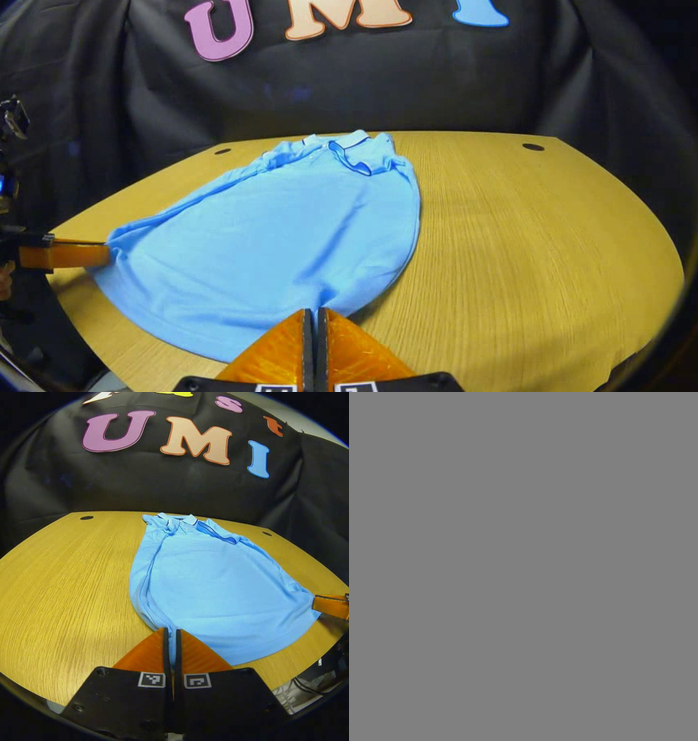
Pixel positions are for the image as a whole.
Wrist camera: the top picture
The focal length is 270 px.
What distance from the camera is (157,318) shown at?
0.162 m

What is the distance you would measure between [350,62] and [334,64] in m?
0.043

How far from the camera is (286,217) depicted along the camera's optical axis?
1.059 feet

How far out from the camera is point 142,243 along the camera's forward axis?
0.916 feet

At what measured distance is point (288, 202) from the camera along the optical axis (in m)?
0.361

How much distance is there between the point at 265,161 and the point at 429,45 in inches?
22.29

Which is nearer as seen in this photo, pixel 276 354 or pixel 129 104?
pixel 276 354

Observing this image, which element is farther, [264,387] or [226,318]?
[226,318]

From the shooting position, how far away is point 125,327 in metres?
0.142

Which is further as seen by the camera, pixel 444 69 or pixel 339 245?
pixel 444 69

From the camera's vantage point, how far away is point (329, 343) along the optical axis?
0.337 ft

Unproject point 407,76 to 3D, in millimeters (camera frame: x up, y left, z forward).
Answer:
(374, -173, 644)

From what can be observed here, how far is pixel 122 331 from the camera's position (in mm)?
138

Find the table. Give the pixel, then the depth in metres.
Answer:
(524, 244), 0.229 metres

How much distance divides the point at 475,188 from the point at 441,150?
0.197 m

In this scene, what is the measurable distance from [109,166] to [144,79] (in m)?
0.443

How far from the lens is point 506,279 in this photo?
0.190m

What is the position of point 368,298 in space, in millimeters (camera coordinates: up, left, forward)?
(-89, -18, 187)
